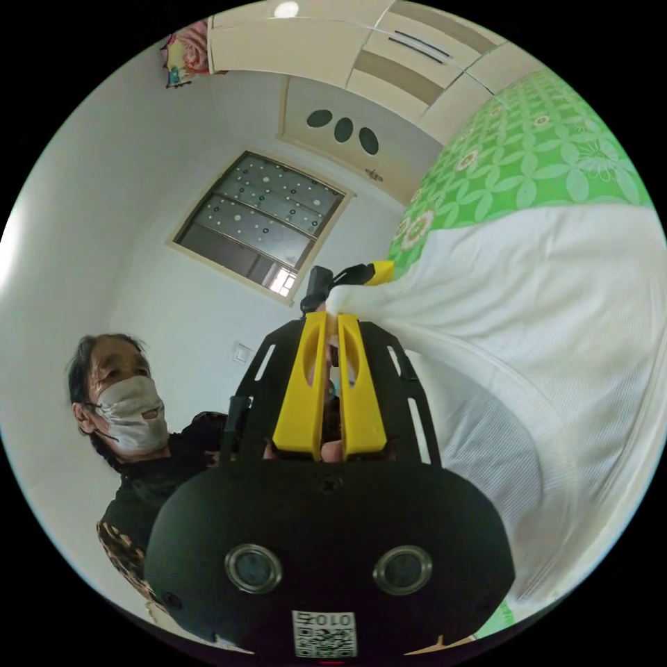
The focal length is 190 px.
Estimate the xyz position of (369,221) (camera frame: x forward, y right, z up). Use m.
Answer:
(1.676, 0.357, 1.155)

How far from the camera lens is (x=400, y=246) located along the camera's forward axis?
0.413 meters

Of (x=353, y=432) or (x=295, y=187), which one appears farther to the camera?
(x=295, y=187)

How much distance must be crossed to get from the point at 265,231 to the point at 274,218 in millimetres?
159

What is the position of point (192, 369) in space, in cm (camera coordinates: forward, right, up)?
(149.1, -128.0, -26.2)

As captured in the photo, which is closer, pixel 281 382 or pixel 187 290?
pixel 281 382

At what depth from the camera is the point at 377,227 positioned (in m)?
1.691

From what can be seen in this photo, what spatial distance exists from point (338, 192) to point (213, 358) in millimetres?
1989

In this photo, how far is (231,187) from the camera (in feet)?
4.688

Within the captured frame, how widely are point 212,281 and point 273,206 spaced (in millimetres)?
900

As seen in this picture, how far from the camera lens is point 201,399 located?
5.006 ft

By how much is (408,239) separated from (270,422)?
1.505 feet

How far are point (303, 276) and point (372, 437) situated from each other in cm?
170.9

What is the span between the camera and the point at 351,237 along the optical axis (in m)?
1.659

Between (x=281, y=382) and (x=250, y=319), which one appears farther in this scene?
(x=250, y=319)

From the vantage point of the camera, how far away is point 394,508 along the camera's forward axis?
0.039 m

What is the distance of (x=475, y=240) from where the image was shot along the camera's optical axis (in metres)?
0.179

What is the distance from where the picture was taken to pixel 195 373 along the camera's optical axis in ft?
4.922

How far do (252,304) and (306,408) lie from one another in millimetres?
1686

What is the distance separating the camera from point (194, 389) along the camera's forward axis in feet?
4.940

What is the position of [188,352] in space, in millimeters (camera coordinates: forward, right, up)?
(1473, -1300, -104)
